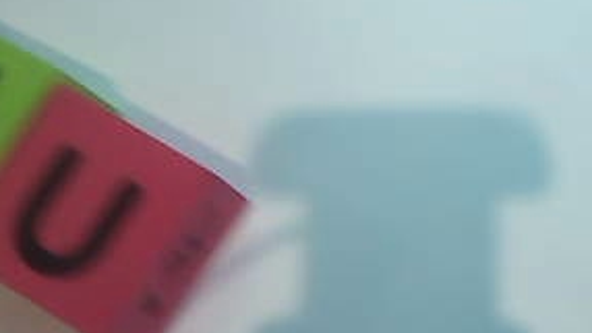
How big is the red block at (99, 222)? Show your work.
Real span ≈ 5.8 cm
Endpoints: (5, 163), (191, 280)
Span in pixels = sqrt((191 - 5)^2 + (280 - 163)^2) = 220 px
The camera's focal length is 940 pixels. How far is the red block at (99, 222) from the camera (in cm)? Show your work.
Distance = focal length * real span / span in pixels = 940 * 5.8 / 220 = 24.8 cm
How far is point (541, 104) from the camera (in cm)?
28.7
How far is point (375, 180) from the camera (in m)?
0.285
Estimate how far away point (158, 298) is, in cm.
25.2
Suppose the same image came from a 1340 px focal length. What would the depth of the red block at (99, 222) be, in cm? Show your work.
Distance = focal length * real span / span in pixels = 1340 * 5.8 / 220 = 35.3 cm
